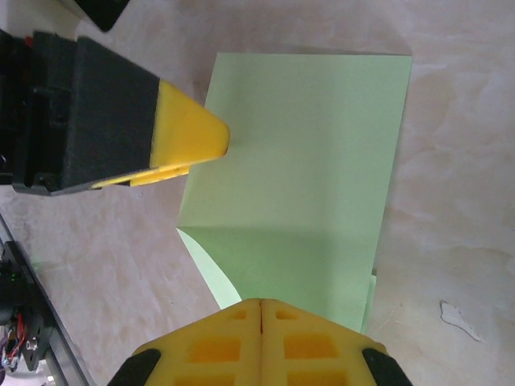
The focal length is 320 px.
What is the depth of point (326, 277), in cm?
14.8
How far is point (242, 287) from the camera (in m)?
0.157
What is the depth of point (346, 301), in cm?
14.5
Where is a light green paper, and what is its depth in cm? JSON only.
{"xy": [285, 211], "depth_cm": 15.9}
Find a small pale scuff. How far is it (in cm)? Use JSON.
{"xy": [451, 314], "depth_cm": 12.2}
